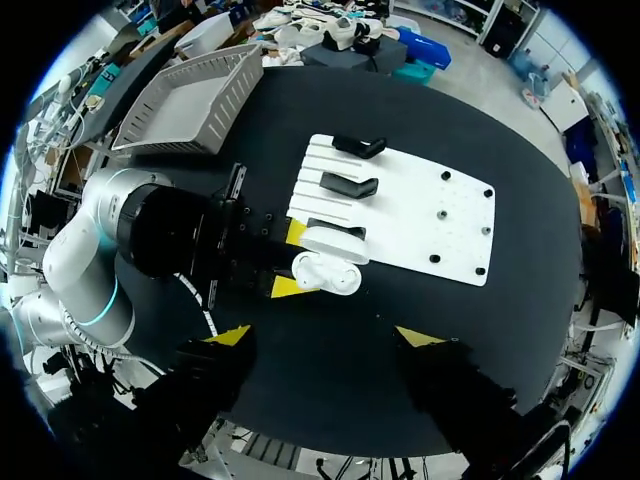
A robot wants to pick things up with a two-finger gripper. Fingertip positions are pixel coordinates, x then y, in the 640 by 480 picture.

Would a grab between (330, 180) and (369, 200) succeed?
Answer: No

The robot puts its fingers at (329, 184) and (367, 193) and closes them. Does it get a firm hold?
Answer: No

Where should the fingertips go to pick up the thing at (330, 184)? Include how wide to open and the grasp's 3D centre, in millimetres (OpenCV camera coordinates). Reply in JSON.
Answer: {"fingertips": [[344, 205], [351, 175]], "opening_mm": 41, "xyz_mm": [30, -77, 257]}

